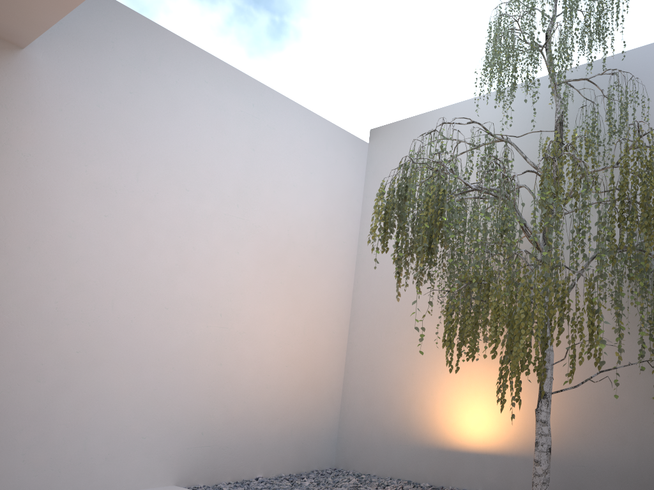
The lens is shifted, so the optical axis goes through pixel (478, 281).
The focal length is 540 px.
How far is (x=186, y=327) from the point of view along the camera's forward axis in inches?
153

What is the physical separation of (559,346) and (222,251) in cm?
269

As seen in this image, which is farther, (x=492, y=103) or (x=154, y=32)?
(x=492, y=103)

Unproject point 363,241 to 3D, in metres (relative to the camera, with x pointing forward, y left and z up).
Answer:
(5.33, 1.14, 0.40)

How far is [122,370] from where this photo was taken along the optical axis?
11.5ft

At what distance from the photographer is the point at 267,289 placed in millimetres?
4461

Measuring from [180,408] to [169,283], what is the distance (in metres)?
0.89

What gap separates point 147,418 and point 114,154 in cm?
178

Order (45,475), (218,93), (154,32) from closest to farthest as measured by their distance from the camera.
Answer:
(45,475) → (154,32) → (218,93)

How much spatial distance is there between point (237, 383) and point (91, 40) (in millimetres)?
2548

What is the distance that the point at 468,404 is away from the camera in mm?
4301

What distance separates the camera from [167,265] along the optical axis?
12.4 ft

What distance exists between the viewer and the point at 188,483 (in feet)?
12.5

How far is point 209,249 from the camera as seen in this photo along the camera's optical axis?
405 centimetres

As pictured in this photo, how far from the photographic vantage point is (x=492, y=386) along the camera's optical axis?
4.22 meters

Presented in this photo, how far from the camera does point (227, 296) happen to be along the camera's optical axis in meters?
4.16

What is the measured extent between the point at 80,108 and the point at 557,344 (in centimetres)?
334

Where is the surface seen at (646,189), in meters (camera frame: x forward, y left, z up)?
(2.57, -0.79, 0.44)

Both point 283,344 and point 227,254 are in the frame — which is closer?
point 227,254

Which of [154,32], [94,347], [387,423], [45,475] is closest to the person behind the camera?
[45,475]

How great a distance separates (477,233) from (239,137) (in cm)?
266

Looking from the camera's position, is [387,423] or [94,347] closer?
[94,347]

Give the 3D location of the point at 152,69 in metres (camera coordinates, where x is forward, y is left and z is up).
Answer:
(3.78, 2.32, 1.49)
